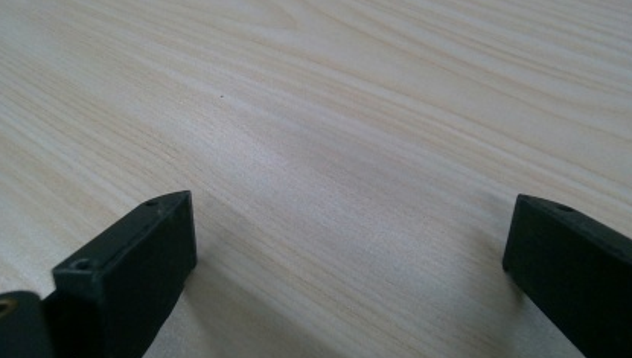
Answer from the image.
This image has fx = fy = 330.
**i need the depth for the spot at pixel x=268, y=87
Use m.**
0.130 meters

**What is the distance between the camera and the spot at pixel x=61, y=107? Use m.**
0.125 meters

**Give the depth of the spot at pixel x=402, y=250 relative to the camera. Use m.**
0.100 meters

